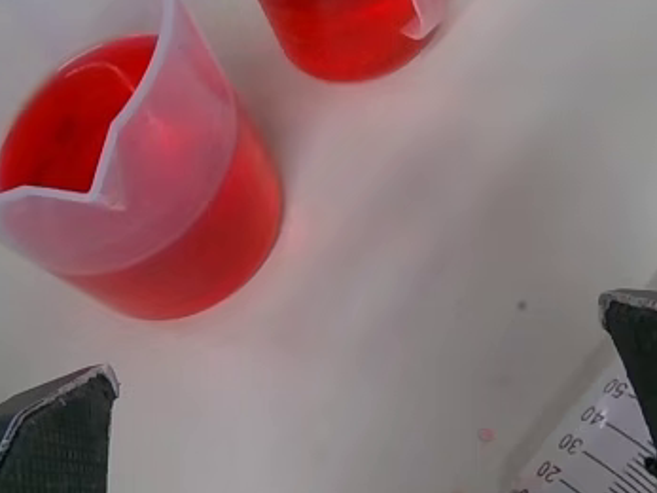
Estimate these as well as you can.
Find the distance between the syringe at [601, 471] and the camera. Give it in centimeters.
19.4

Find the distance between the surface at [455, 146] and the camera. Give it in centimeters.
25.9

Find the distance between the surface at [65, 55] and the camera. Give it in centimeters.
24.3

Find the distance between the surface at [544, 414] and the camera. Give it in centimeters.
21.7

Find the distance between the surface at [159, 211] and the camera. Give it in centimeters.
19.9

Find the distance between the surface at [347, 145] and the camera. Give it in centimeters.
26.8

